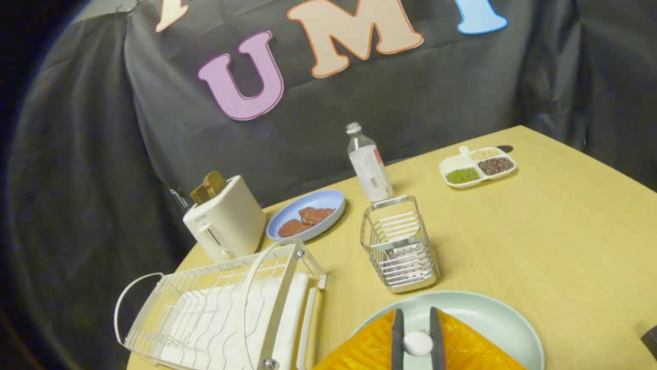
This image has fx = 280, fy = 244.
Of the point at (649, 208) and the point at (561, 23), which lies nearer to the camera? Looks like the point at (649, 208).
How far is the point at (631, 149) from where the picture was taken in millimeters? About 506 mm.
How far is the point at (608, 294) located from the point at (561, 23) in millimeters? I get 1034 mm.
Next: the point at (416, 55) or the point at (483, 167), which is closer to the camera? The point at (483, 167) is in front.
In this picture, how far from the camera is the point at (608, 294) in millimeters? I'd say 159 mm.
From the camera, how far is the point at (647, 163) in millimeters? Its depth is about 446 mm.
